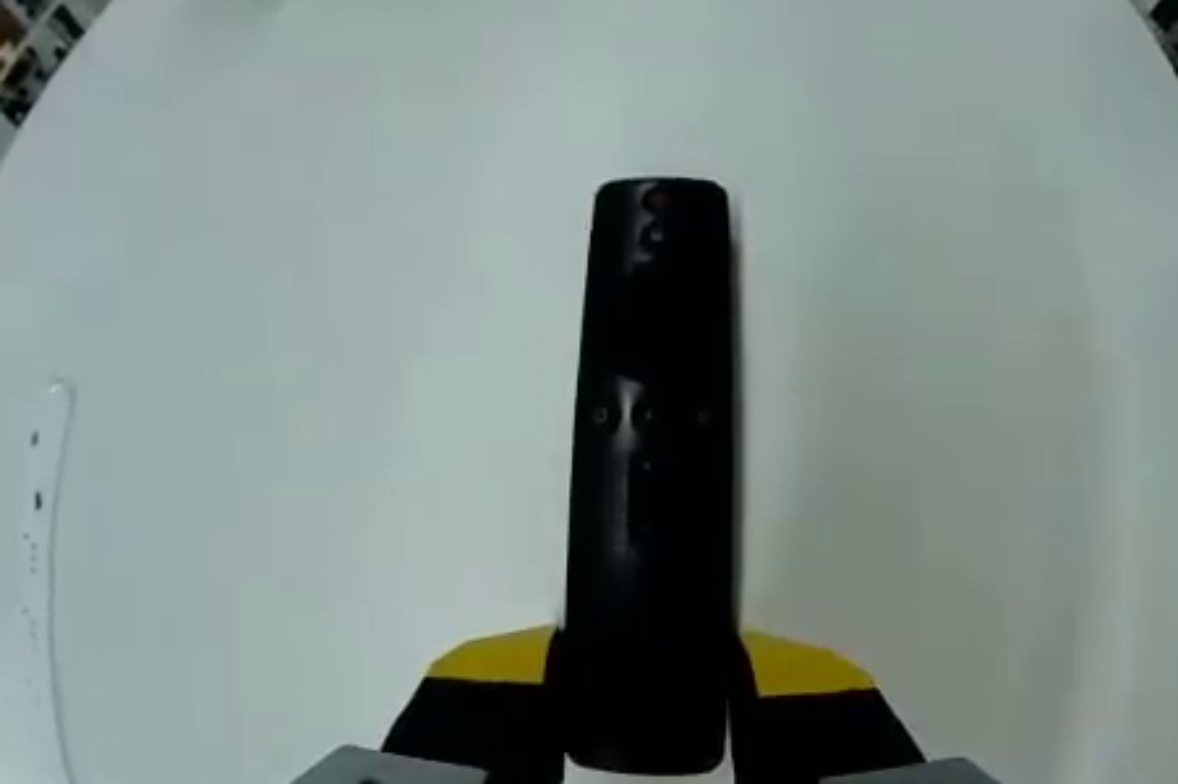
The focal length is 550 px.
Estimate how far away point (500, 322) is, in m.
0.149
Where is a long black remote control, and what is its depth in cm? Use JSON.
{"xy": [649, 638], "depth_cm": 10.2}
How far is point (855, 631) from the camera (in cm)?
12.0
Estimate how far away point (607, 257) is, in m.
0.130
